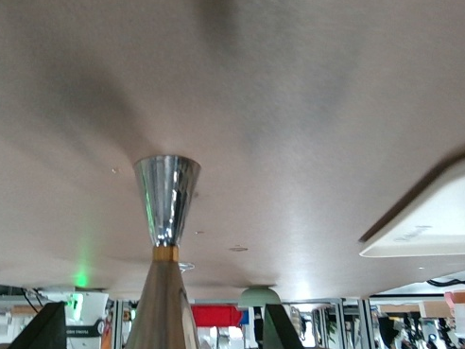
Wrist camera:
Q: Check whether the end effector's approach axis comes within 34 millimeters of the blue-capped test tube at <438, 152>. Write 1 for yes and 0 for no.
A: I don't see the blue-capped test tube anywhere in the frame.
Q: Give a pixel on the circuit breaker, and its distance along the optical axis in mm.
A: I can't spot any circuit breaker.
